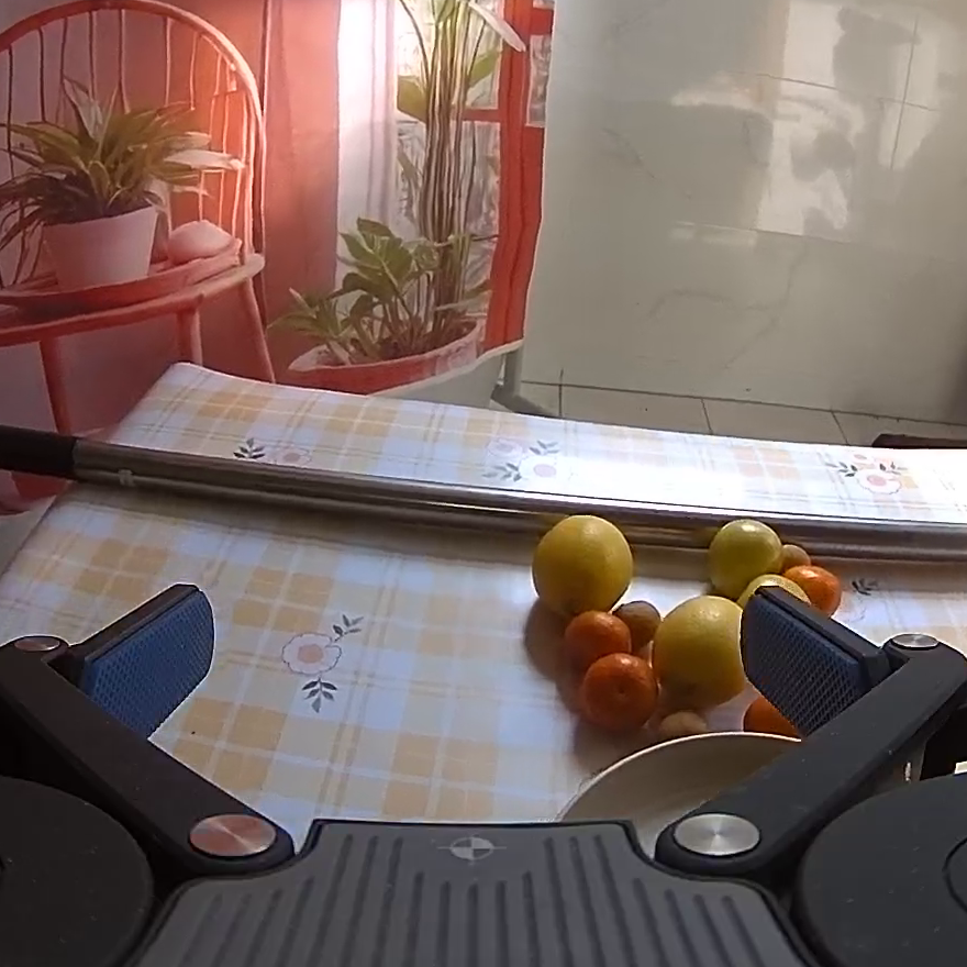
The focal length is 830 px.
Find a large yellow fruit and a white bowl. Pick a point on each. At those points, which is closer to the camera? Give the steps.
Large yellow fruit: at (584, 566), depth ≈ 43.5 cm
White bowl: at (656, 784), depth ≈ 34.1 cm
Depths: 34.1 < 43.5
Closer: white bowl
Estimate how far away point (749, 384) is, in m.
1.670
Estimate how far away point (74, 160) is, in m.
0.813
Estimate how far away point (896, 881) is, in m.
0.050
